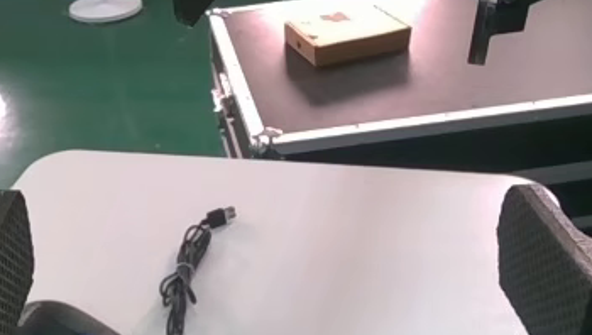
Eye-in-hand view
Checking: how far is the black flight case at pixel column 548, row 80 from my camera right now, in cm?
160.3 centimeters
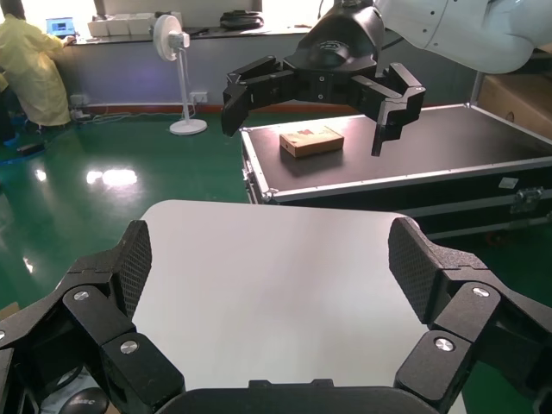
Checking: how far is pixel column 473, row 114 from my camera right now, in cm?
212.9 centimeters
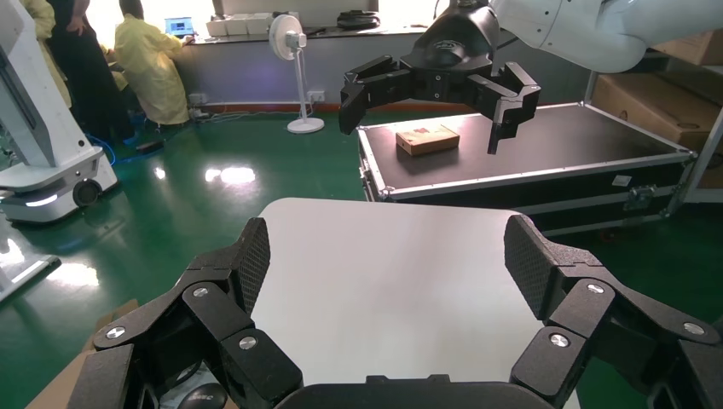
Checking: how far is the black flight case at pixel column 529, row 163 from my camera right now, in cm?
152.7 centimeters
